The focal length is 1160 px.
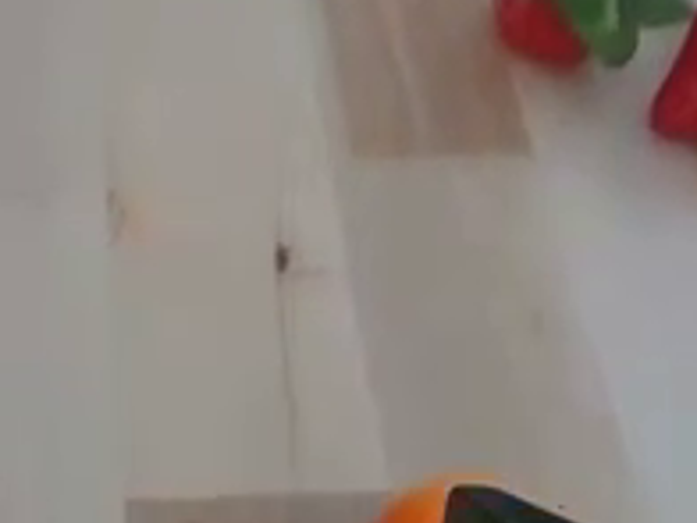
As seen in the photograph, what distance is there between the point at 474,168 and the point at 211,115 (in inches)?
2.18

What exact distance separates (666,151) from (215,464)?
123 millimetres

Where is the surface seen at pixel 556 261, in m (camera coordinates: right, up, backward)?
(0.039, 0.000, -0.244)

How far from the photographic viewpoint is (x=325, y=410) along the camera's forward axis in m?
0.214

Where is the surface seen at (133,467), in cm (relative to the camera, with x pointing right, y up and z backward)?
(-3.7, -3.6, -19.9)

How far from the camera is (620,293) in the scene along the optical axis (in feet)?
0.799

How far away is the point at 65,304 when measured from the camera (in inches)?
8.45

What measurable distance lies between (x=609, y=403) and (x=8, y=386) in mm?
110

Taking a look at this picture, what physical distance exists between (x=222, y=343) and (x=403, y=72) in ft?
0.267

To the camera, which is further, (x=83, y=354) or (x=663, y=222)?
(x=663, y=222)

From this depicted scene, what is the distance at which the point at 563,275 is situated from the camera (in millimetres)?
243

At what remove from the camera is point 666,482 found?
0.727 feet

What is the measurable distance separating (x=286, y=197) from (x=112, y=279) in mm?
41

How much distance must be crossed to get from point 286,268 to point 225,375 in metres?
0.027

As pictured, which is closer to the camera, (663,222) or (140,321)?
(140,321)

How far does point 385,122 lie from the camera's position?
25.6cm

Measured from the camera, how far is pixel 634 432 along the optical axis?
22.6 centimetres

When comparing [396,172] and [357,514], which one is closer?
[357,514]

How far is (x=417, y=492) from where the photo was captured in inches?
7.31

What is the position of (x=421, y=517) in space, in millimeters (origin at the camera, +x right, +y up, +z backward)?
(10, -39, -181)

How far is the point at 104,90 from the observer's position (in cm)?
24.6
